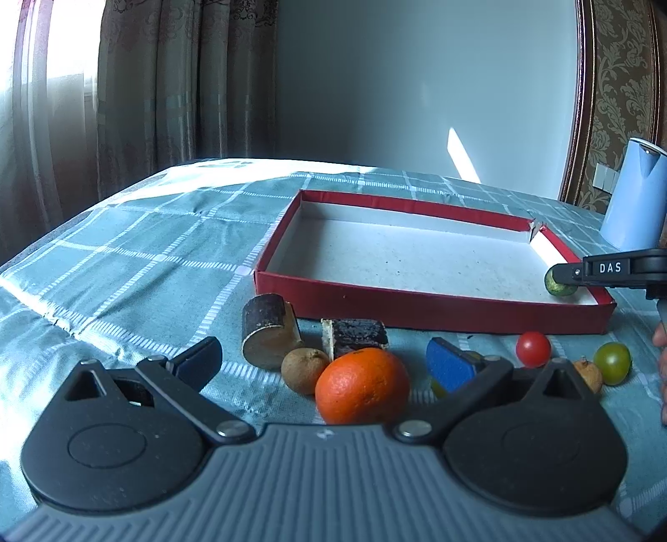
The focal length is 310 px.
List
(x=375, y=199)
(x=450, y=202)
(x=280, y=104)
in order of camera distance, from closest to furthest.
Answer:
(x=375, y=199) < (x=450, y=202) < (x=280, y=104)

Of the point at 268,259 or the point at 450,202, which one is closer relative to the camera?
the point at 268,259

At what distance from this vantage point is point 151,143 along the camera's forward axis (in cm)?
76.1

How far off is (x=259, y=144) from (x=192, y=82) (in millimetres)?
487

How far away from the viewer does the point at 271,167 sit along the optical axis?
599 millimetres

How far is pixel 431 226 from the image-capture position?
0.36m

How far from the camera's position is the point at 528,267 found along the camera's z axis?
30.0 cm

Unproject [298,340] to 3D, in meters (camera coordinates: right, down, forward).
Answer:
(-0.015, 0.042, 0.167)

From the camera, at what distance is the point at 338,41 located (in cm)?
102.1

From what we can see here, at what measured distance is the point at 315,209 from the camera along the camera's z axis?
360mm

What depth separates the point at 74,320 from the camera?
0.18 m

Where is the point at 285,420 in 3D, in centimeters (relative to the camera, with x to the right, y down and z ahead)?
(-2.0, 7.9, 14.2)

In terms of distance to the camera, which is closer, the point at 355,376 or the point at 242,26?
the point at 355,376

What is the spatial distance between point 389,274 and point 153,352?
0.647 feet

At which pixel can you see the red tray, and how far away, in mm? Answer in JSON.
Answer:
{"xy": [434, 311], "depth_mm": 194}

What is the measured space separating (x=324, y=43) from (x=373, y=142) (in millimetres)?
480

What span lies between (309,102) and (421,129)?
47.5 cm

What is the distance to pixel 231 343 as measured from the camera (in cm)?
18.7
